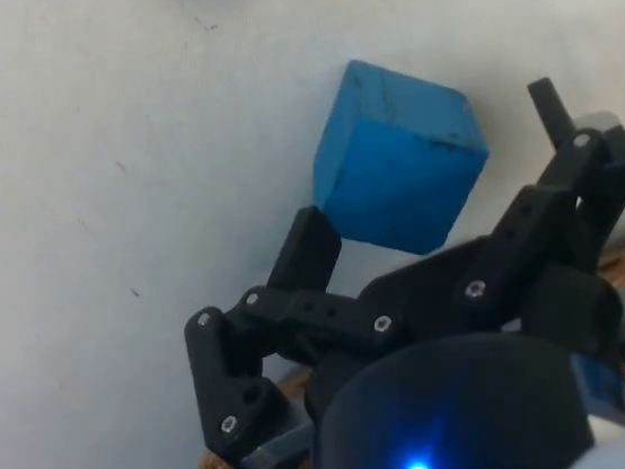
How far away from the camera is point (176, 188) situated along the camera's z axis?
29.9 cm

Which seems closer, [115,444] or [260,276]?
[260,276]

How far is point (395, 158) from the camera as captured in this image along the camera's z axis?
239mm

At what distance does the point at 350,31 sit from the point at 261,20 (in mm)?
34

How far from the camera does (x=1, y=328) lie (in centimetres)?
34.5

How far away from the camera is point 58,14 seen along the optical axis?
0.839 ft

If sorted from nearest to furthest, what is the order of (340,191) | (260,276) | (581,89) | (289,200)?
(340,191)
(581,89)
(289,200)
(260,276)

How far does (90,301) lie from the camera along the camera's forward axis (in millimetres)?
335

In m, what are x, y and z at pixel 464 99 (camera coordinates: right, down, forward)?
(0.060, -0.053, 0.270)

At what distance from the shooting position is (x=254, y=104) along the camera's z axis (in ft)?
0.909

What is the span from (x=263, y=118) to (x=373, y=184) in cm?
6.3

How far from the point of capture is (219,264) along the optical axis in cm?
32.4

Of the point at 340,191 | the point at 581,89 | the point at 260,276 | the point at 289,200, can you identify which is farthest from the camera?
the point at 260,276

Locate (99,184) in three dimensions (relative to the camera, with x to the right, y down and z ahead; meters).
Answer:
(-0.091, -0.021, 0.298)

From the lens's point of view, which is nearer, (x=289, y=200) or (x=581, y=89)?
(x=581, y=89)

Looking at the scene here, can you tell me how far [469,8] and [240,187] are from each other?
0.118 metres

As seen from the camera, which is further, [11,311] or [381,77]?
[11,311]

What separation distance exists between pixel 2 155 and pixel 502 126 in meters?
0.207

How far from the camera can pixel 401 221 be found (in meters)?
0.255

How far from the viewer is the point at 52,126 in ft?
0.924

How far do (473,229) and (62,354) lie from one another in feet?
0.708

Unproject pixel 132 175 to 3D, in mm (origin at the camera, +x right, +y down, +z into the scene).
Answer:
(-77, -25, 295)

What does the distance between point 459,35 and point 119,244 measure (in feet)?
0.569
